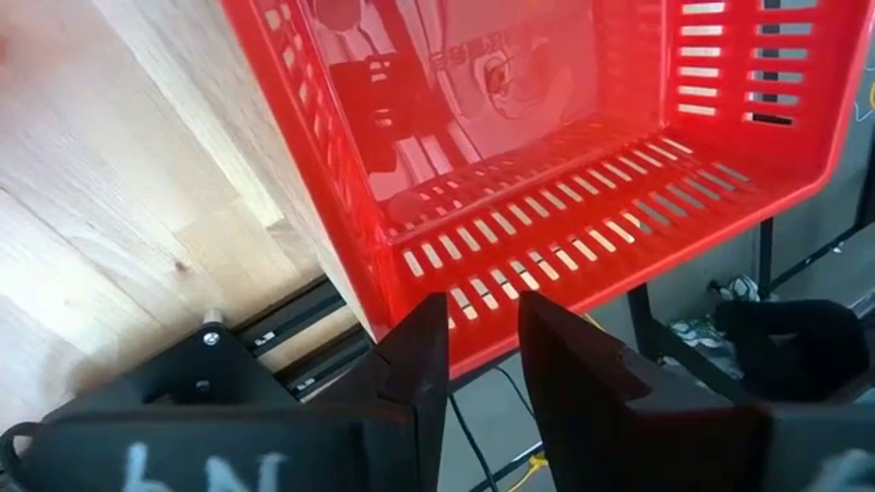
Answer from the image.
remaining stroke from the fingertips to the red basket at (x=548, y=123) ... 0.194 metres.
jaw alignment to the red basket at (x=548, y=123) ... Right: 0.062 metres and up: 0.032 metres.
